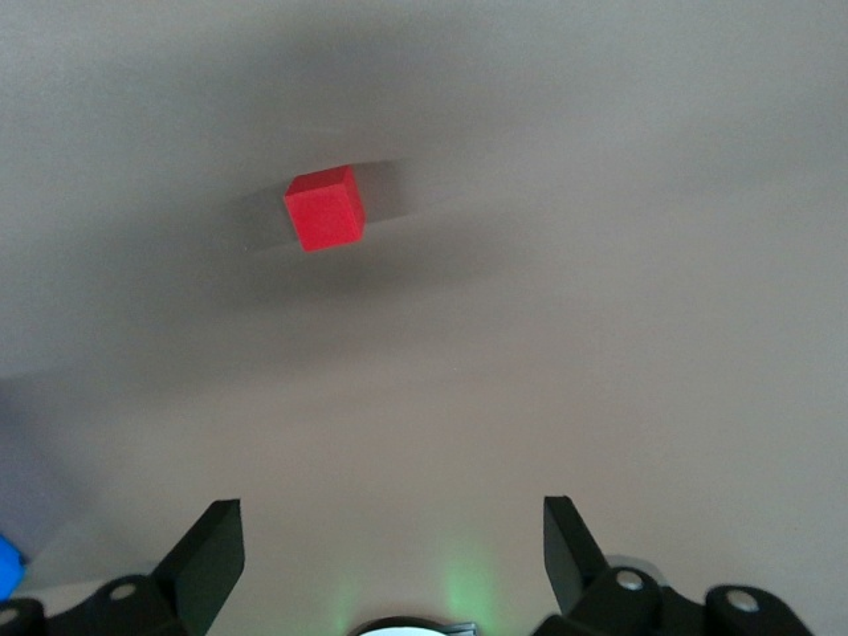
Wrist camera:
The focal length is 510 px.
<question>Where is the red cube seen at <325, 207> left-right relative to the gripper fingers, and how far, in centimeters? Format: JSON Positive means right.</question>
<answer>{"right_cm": -4.4}</answer>
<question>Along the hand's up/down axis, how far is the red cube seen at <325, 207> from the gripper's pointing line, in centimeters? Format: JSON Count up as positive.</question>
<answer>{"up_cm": 10.7}</answer>
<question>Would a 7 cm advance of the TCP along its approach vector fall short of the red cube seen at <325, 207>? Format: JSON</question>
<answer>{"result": true}</answer>
